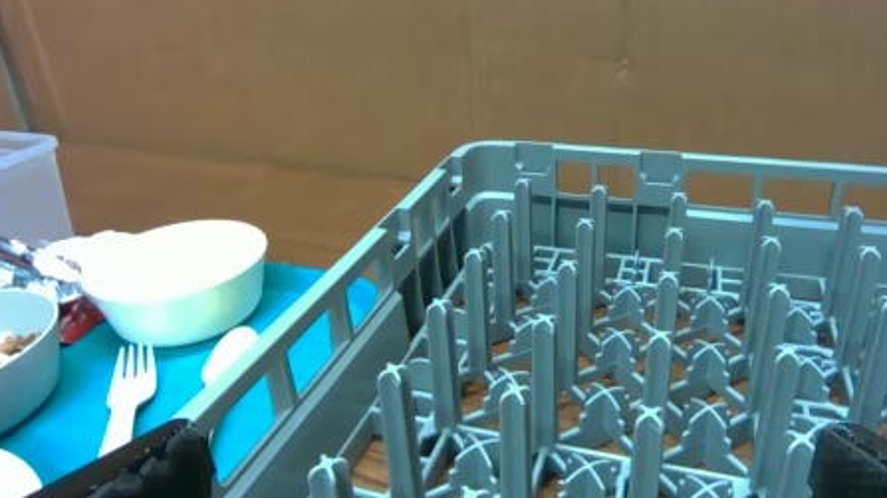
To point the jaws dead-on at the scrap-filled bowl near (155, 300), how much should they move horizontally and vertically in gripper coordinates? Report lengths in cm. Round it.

Left 22cm and down 14cm.

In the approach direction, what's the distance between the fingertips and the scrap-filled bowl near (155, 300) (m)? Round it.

About 0.27m.

